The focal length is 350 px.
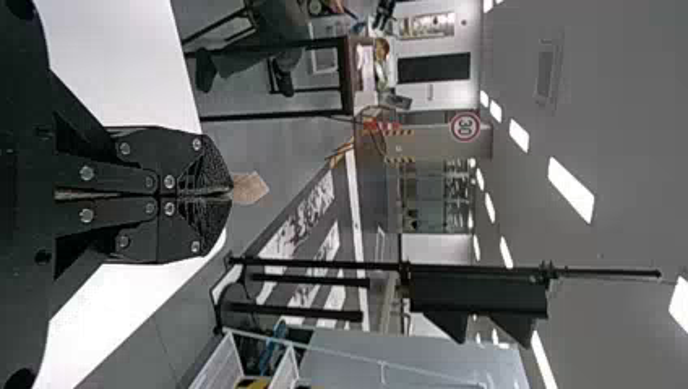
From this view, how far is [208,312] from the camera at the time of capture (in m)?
2.101

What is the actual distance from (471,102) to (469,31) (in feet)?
5.157

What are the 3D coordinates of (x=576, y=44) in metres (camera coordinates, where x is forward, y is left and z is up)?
(3.767, -2.456, 1.606)

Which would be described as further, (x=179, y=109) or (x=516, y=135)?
(x=516, y=135)

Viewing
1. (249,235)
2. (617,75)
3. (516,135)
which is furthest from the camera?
(516,135)

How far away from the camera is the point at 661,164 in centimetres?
248.9

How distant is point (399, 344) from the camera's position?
2.497 metres

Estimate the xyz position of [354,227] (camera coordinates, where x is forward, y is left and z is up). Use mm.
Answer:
(5774, -86, -568)

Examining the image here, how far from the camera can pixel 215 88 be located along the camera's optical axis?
214.0 cm

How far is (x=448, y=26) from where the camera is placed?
793.2cm

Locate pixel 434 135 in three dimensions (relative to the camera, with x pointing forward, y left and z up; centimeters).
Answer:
(819.6, -197.1, 134.4)

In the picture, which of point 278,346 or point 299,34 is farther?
point 278,346

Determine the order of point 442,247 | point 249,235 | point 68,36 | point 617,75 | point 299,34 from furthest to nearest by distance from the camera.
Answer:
point 442,247, point 617,75, point 249,235, point 299,34, point 68,36

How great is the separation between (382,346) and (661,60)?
2.852 meters

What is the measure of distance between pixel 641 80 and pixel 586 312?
83.32 inches

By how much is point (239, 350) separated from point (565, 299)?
3471mm

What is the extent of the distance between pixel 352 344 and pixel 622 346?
2.130m

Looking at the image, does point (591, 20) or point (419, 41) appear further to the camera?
point (419, 41)

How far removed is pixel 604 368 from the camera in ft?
9.950

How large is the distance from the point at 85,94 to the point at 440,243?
11601mm

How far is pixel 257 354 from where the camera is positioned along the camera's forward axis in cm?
259.2

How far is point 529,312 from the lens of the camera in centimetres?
180.8

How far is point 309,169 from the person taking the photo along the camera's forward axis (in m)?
3.754
